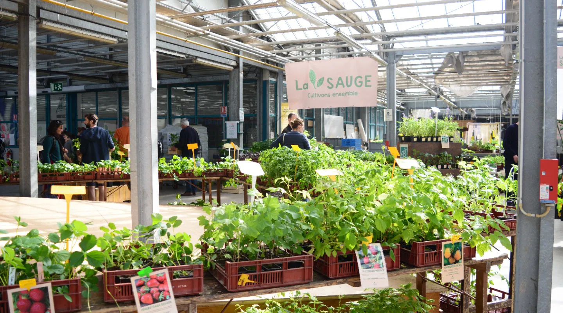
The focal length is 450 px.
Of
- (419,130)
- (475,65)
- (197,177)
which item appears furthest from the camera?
(475,65)

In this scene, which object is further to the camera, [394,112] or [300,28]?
[394,112]

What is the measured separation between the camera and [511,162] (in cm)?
718

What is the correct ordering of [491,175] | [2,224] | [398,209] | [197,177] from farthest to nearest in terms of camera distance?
1. [197,177]
2. [2,224]
3. [491,175]
4. [398,209]

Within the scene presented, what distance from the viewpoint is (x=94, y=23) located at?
25.1ft

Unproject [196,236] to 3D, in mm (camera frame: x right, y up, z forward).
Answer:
(-620, -583, 3297)

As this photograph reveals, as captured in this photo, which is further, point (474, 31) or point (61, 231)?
point (474, 31)

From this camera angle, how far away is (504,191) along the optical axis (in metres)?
9.16

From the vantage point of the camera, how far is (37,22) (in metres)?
6.47

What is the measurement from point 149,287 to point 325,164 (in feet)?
7.70

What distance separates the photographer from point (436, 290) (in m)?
2.83

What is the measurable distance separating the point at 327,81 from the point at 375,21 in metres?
2.26

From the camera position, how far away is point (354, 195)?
211cm

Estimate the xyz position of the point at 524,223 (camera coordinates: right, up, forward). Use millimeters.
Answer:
(1228, -339, 2297)

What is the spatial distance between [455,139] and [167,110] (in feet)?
28.7

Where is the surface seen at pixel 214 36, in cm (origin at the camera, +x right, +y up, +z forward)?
(-125, 222, 842)

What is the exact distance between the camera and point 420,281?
276cm

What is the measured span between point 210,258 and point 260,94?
11306 millimetres

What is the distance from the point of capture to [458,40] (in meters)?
10.4

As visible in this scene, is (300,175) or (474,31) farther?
(474,31)

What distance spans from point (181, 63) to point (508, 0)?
7680 mm

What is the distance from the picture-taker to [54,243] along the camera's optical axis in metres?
1.61

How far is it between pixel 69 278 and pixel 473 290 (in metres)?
3.06
